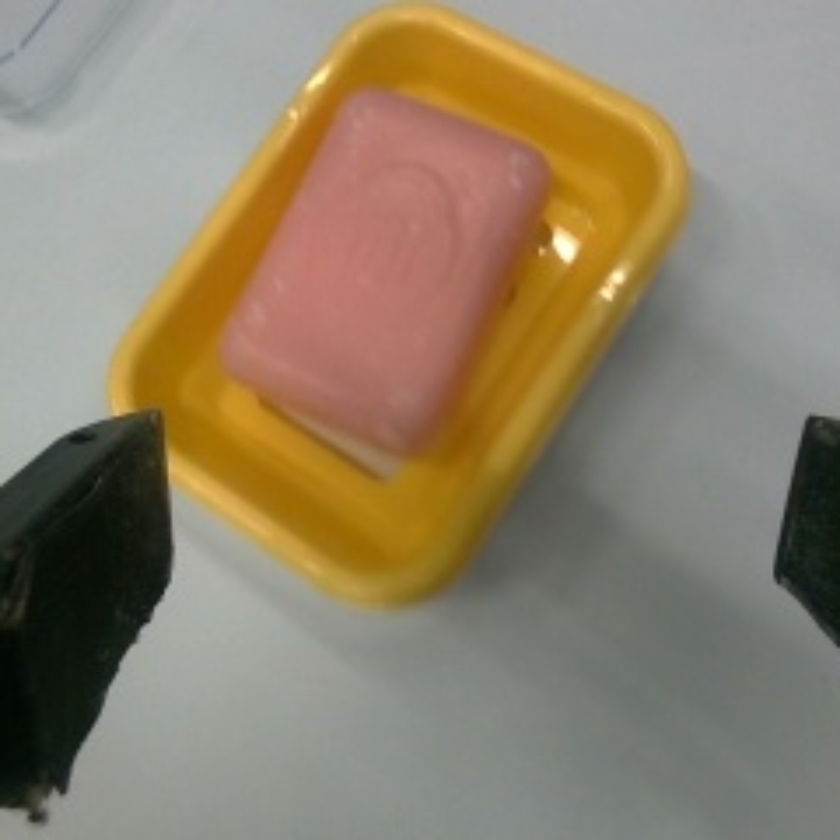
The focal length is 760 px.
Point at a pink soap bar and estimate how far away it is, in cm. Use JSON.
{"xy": [379, 281], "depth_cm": 16.5}
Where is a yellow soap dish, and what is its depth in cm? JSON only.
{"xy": [379, 537], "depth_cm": 17.9}
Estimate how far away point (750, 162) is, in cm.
20.2
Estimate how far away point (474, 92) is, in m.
0.190
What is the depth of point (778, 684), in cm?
17.8
